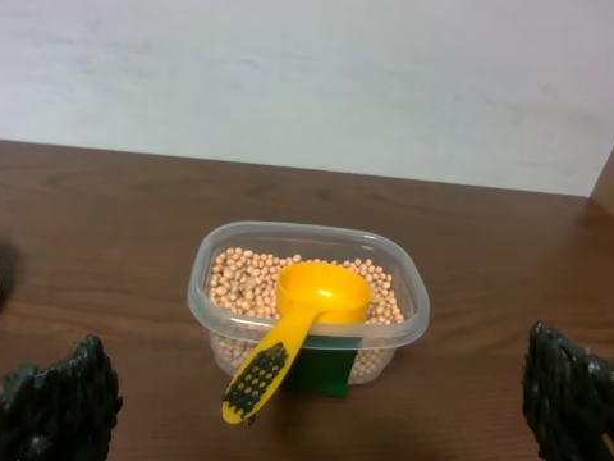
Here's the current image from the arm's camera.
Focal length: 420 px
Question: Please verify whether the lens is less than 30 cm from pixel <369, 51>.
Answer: no

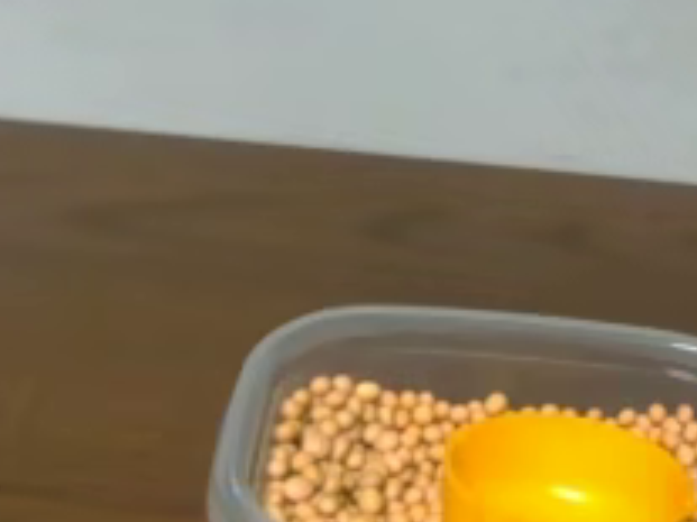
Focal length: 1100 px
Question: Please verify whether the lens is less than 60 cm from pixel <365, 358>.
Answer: yes

